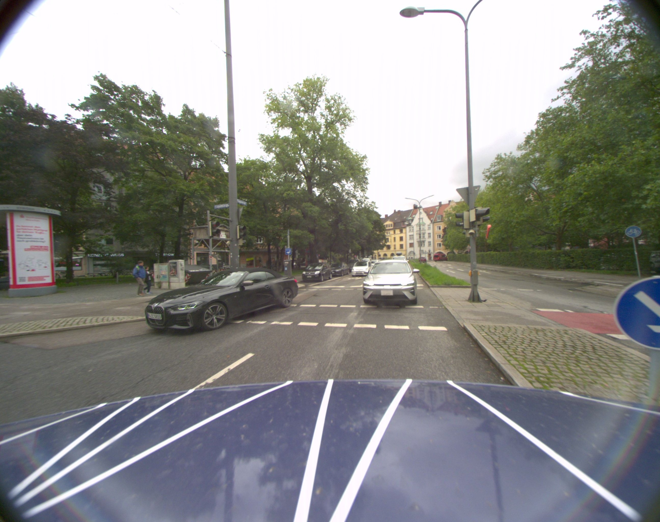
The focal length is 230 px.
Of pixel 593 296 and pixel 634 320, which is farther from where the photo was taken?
pixel 593 296

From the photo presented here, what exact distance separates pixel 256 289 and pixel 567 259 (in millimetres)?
25699

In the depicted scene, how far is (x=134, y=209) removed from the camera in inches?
750

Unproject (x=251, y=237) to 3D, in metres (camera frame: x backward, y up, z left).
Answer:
(-23.36, 2.66, 8.05)

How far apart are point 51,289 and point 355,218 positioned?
83.0 feet

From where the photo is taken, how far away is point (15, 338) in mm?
5428

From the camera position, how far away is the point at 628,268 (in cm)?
1586

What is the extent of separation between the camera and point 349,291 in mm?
12479

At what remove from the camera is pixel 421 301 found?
906cm

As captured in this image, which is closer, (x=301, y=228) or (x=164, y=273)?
(x=164, y=273)

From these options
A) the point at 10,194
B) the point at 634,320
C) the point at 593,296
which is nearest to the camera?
the point at 634,320

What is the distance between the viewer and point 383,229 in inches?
2688

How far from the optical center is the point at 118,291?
43.2ft

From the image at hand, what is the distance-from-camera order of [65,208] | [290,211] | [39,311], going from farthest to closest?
[290,211] > [65,208] > [39,311]

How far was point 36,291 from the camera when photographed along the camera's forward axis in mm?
11139

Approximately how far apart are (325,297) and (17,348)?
8620mm

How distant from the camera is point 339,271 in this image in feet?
76.4

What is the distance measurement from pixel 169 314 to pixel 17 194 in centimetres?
1583

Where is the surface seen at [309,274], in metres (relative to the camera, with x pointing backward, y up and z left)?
(-17.74, -0.86, 1.66)

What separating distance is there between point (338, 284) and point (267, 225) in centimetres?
1347

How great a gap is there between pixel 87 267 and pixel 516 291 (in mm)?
52866

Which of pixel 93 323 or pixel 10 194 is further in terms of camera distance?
pixel 10 194

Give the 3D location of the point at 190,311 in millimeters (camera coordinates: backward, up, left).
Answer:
(-5072, -1035, 3078)
